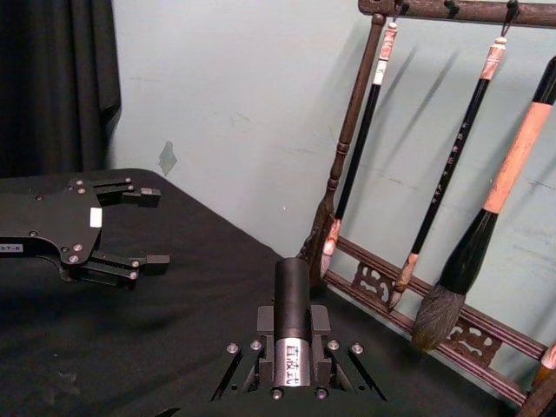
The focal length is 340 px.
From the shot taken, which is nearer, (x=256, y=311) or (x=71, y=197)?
(x=71, y=197)

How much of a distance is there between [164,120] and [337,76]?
0.420 metres

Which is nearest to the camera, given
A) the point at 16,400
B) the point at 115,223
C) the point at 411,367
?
the point at 16,400

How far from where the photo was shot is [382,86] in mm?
377

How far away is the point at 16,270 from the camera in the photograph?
0.391m

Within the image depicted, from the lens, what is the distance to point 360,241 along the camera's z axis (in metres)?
0.433

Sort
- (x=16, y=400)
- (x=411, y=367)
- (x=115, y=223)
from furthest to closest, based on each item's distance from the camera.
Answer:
(x=115, y=223), (x=411, y=367), (x=16, y=400)

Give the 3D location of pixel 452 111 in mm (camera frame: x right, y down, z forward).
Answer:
(173, -96, 334)

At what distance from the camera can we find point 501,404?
34.2cm

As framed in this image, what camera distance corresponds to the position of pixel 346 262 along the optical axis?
43.9cm

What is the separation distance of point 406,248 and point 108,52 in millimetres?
771

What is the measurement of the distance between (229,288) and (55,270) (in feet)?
0.682

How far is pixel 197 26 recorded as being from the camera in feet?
1.901

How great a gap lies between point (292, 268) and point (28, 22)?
86.4cm

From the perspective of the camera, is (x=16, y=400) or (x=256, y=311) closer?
(x=16, y=400)

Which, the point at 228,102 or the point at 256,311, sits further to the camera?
the point at 228,102

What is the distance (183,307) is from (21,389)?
156mm

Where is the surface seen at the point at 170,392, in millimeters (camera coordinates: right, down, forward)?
(-90, 157, 290)

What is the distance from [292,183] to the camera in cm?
49.4

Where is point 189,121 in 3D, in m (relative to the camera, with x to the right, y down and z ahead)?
(-0.162, -0.165, 0.642)

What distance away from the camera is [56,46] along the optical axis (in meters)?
0.728

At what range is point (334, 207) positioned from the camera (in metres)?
0.426

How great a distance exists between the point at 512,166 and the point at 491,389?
0.815ft
